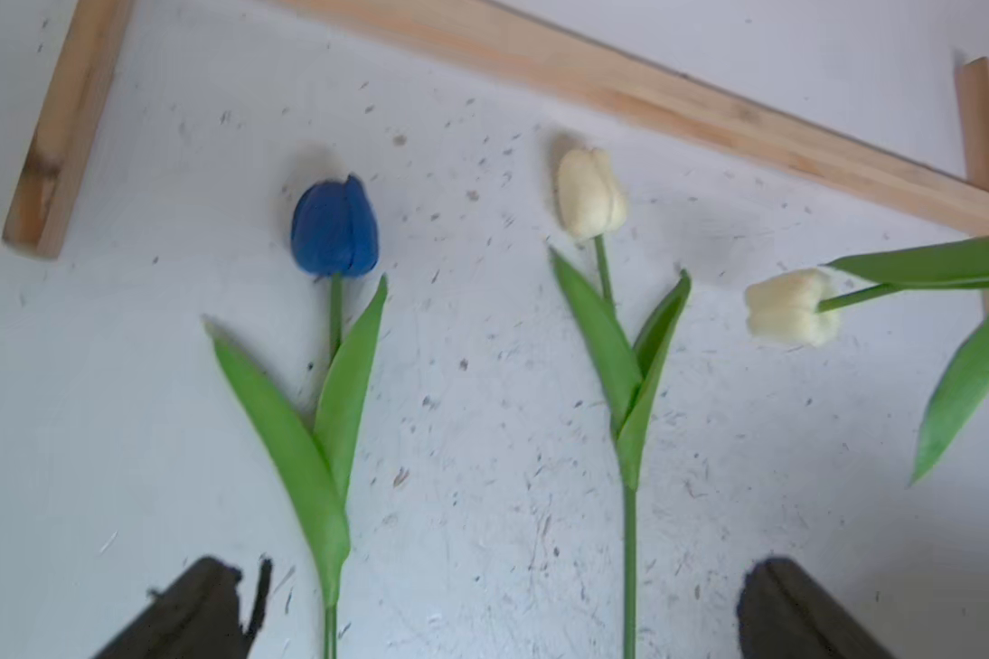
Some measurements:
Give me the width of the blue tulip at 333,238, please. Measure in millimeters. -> 36 mm
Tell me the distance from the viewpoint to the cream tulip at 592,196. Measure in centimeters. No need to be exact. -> 30 cm
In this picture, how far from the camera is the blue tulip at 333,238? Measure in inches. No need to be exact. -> 10 in
